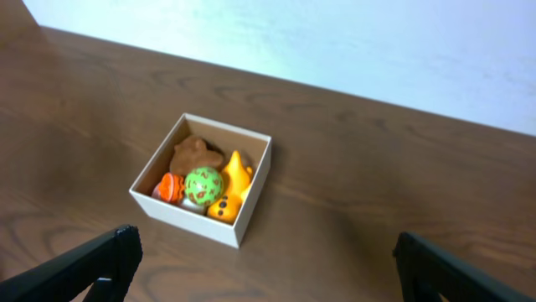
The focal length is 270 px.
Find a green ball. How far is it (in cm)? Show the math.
Position in the image: (203, 181)
Edges: (203, 167), (203, 205)
Span in the image = 205 - 167 = 38 px
Real span ≈ 6.1 cm
Distance from the camera = focal length · real span / span in the image = 270 · 6.1 / 38 = 43.3 cm
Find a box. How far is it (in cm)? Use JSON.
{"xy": [231, 137], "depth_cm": 53.8}
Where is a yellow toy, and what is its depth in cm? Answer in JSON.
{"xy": [237, 175], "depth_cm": 49.8}
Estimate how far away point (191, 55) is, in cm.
80.3
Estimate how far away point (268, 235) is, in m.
0.500
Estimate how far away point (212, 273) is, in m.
0.459
